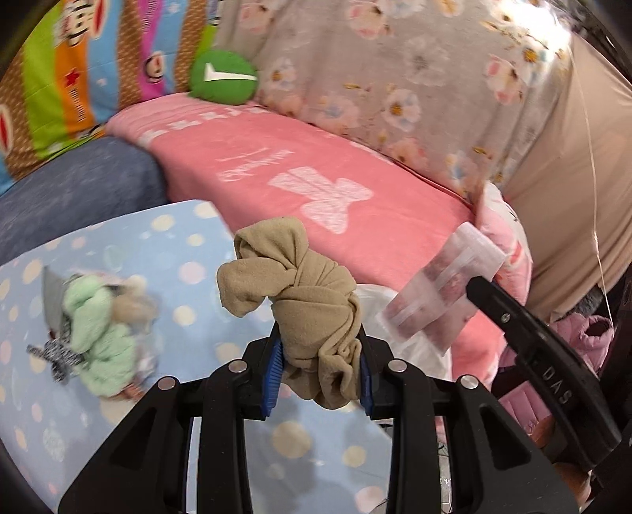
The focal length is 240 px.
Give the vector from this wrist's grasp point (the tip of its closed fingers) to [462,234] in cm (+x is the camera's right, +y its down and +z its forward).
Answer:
(10.1, -5.0, 1.6)

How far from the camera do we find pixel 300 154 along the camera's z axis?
0.731 meters

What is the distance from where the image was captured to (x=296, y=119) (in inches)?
40.91

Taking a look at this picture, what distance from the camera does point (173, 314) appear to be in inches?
12.29

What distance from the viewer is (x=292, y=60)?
2.719 ft

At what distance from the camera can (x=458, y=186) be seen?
2.908 feet

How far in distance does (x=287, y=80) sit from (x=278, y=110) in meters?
0.178

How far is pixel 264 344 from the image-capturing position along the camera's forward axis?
0.314 ft

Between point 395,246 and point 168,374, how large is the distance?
1.689ft

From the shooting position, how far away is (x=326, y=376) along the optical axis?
93 mm

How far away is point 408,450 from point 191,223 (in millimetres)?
508

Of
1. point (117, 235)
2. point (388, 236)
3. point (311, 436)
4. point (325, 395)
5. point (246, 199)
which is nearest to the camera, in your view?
point (325, 395)

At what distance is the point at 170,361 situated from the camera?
0.868ft

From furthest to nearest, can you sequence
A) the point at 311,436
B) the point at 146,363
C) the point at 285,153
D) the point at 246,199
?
the point at 285,153 > the point at 246,199 > the point at 311,436 > the point at 146,363

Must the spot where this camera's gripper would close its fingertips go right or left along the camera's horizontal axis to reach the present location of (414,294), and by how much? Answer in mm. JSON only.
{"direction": "right", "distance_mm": 75}

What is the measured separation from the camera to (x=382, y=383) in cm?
7.5

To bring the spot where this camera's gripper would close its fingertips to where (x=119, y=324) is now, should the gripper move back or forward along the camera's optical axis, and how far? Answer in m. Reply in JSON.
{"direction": "forward", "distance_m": 0.072}

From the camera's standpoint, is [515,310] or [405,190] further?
[405,190]

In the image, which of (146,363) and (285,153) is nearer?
(146,363)

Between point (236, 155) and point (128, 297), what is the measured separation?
0.487 meters

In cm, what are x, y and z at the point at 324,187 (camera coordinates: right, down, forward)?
(2.0, -18.2, 62.2)

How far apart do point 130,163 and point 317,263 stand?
0.769 m

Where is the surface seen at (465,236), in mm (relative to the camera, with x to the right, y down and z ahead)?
(102, -14, 145)

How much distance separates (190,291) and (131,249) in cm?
15.6

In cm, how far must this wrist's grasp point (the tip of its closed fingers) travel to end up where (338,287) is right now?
3.5

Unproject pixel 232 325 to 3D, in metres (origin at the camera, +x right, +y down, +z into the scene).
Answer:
(-0.126, 0.103, 0.337)

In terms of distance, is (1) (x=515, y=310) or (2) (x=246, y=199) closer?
(1) (x=515, y=310)
